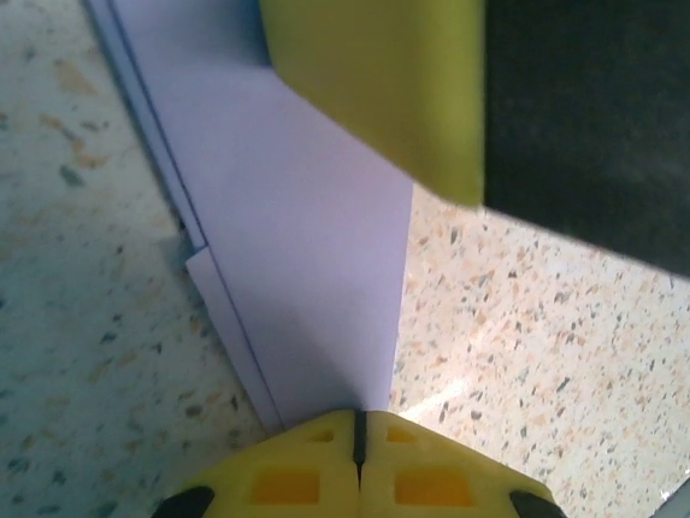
Need to know the nearer one: the surface at (237, 392) or the surface at (84, 36).
The surface at (84, 36) is closer.

For the log: distance between the surface at (48, 441) and the surface at (54, 512)?
That's roughly 1.2cm.

distance camera the surface at (163, 130)
About 6.4cm.

please estimate depth for the surface at (48, 441)
Somewhere near 6.8cm.

